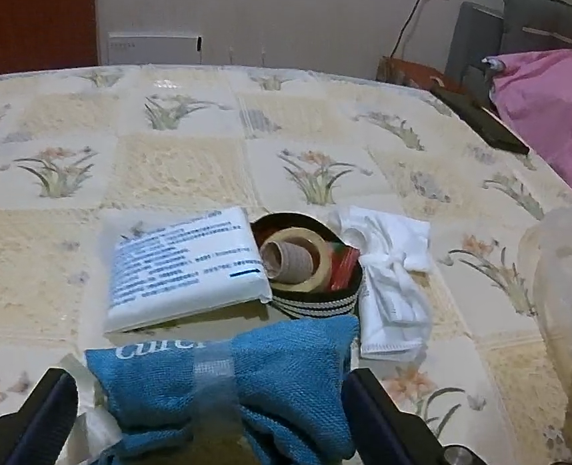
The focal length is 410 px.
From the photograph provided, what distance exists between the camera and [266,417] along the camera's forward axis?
115 millimetres

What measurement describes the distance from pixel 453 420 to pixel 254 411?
12.3 centimetres

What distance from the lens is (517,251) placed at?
11.99 inches

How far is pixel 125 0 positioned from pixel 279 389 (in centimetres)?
182.4

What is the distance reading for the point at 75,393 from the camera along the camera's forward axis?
0.101 metres

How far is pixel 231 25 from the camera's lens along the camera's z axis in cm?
158.9

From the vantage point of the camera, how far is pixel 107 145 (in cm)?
30.3

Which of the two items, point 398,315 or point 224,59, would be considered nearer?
point 398,315

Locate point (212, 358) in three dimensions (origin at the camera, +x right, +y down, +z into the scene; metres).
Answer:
(-0.022, 0.039, 0.122)

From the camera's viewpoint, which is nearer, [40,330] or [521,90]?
[40,330]

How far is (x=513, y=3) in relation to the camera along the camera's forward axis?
4.385 feet

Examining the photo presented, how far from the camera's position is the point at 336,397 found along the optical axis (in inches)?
4.66

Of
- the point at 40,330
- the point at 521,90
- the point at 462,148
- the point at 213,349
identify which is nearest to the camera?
the point at 213,349

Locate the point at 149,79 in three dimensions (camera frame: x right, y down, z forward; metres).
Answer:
(-0.144, -0.172, 0.416)

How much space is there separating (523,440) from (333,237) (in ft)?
0.528

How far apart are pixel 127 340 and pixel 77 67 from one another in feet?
4.945

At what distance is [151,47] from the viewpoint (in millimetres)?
1599
